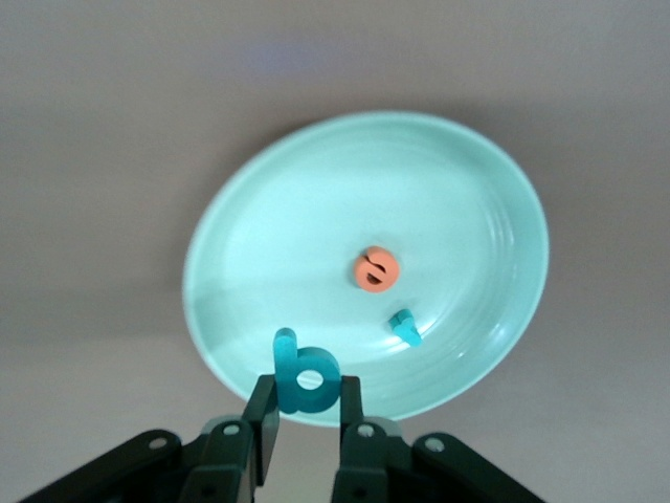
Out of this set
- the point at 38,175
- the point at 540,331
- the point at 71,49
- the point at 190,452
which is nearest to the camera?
the point at 190,452

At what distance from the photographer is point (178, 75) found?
18.2 cm

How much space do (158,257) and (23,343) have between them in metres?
0.102

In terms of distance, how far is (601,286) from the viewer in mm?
271

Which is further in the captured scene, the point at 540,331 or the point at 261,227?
the point at 540,331

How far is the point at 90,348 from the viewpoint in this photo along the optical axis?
0.804 ft

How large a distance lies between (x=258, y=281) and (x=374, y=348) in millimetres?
90

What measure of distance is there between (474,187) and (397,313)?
0.090 m

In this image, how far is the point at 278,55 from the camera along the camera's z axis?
0.183 meters

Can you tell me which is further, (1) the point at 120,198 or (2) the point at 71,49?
(1) the point at 120,198

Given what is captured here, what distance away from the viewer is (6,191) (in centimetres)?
19.6

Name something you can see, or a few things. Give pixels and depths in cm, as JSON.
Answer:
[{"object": "round pale mint-green plate", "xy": [460, 189], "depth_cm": 21.7}]

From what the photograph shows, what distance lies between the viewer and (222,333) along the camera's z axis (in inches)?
9.09

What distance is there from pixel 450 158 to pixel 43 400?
291mm

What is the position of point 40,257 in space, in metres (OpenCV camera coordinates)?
(-0.159, 0.002, 0.214)

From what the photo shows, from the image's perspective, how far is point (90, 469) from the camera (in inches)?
3.82

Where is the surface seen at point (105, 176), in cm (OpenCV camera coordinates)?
(-11.5, -3.8, 19.8)

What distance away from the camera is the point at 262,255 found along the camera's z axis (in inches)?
8.74
